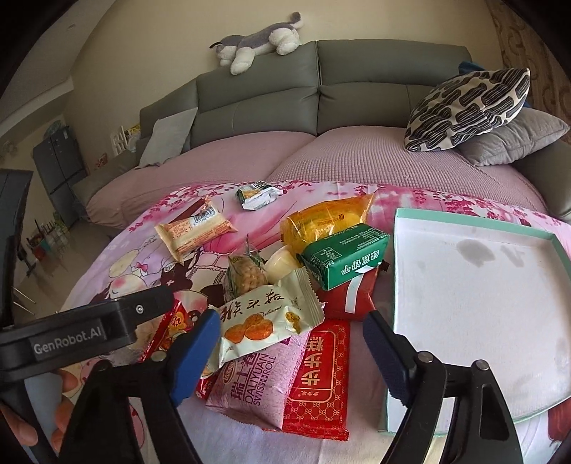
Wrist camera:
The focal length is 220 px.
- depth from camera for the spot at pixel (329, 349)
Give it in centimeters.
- Approximately 15.4 centimeters.
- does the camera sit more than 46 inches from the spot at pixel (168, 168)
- Nope
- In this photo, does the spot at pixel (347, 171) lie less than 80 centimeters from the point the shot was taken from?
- Yep
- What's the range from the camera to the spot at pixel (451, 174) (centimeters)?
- The camera is 33.0 centimeters from the spot at pixel (451, 174).
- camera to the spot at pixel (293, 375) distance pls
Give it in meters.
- About 0.126 meters.
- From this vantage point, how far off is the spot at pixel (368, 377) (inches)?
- About 5.3 inches.
